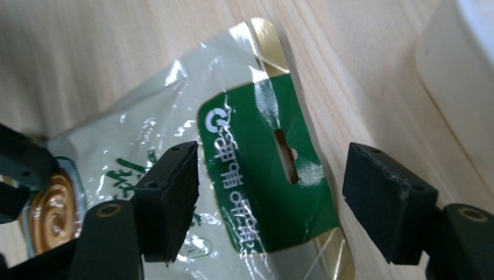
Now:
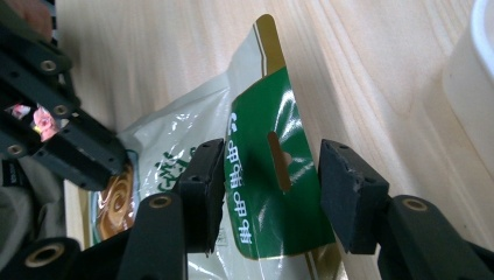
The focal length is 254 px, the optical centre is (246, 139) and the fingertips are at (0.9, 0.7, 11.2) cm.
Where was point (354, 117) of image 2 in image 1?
[326, 103]
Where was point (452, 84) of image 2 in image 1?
[428, 62]
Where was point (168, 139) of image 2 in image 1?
[116, 142]
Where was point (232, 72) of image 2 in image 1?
[195, 62]
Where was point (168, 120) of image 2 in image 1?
[113, 121]
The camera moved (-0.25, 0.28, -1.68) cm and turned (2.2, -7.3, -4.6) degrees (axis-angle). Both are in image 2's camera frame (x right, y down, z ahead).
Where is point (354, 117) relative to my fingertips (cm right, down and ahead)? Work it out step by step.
Match in image 1: (326, 103)
Lens distortion: small
Corrected for the turn = (326, 103) rotated by (-2.2, 7.3, 4.6) degrees = (365, 119)
Shift in x = 365 − 354 = 11 px
Pixels from centre = 365 − 246 = 119 px
Depth = (focal length × move right − pixels from centre × move ahead) / shift = (254 × (-0.25) − 119 × (-1.68)) / 11 = (-63.5 − (-199.92)) / 11 = 136.42 / 11 = 12.4 cm
Right of the camera = (x − centre x) × depth / focal length = (354 − 246) × 12.4 / 254 = 5.3 cm
Down from the camera = (y − centre y) × depth / focal length = (117 − 139) × 12.4 / 254 = -1.1 cm
Offset = (right, down, depth) − fingertips = (5.3, -1.1, 12.4) − (0.9, 0.7, 11.2) = (4.4, -1.8, 1.2) cm
Between the fingers? no
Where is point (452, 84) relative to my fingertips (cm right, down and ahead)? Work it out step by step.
Match in image 1: (428, 62)
Lens distortion: small
Corrected for the turn = (428, 62) rotated by (-2.2, 7.3, 4.6) degrees = (486, 82)
Shift in x = 486 − 452 = 34 px
Pixels from centre = 486 − 246 = 240 px
Depth = (focal length × move right − pixels from centre × move ahead) / shift = (254 × (-0.25) − 240 × (-1.68)) / 34 = (-63.5 − (-403.2)) / 34 = 339.7 / 34 = 10.0 cm
Right of the camera = (x − centre x) × depth / focal length = (452 − 246) × 10.0 / 254 = 8.1 cm
Down from the camera = (y − centre y) × depth / focal length = (84 − 139) × 10.0 / 254 = -2.2 cm
Offset = (right, down, depth) − fingertips = (8.1, -2.2, 10.0) − (0.9, 0.7, 11.2) = (7.2, -2.9, -1.2) cm
Between the fingers? no
